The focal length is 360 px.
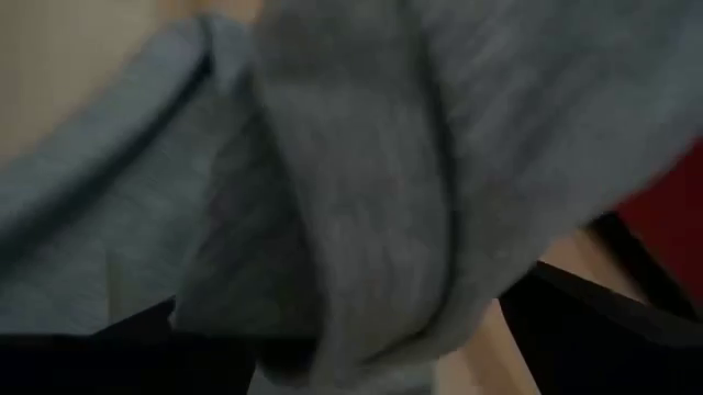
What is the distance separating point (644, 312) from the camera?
0.07 meters

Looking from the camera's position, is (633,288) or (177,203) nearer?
(177,203)

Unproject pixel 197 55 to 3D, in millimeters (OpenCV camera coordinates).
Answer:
(-108, -100, 246)

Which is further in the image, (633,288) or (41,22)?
(633,288)

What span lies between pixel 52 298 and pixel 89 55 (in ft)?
0.50

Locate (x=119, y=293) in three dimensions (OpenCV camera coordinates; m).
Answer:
(-0.096, 0.039, 0.145)

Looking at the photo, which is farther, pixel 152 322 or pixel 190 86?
pixel 190 86

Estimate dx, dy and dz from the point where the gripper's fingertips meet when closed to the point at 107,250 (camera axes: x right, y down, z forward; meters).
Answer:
(-0.117, 0.004, 0.044)

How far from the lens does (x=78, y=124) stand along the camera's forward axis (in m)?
0.18

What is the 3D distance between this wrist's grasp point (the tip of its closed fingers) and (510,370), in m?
0.16

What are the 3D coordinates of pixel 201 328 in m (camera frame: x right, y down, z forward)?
(-0.027, 0.023, 0.063)

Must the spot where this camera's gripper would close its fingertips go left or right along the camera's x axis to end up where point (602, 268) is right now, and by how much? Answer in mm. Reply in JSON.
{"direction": "right", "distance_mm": 232}

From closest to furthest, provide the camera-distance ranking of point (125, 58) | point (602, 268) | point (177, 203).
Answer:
1. point (177, 203)
2. point (125, 58)
3. point (602, 268)

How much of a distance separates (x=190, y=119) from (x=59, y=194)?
8.1 centimetres

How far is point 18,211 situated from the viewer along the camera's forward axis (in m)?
0.15

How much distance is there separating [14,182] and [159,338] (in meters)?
0.15

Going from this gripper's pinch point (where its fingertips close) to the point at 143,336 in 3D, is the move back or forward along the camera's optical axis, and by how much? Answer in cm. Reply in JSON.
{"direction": "back", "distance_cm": 5.4}

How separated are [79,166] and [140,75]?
0.08 m

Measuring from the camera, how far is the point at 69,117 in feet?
0.60

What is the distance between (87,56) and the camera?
0.693 feet

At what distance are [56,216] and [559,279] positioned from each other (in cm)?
18.8

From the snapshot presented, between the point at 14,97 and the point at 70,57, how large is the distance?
0.04m

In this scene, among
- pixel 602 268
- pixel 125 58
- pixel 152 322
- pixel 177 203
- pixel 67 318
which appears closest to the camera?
pixel 152 322

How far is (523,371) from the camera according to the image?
222 millimetres

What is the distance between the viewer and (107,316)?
0.455 ft

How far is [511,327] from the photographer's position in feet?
0.32

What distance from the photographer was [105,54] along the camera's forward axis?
0.716 ft
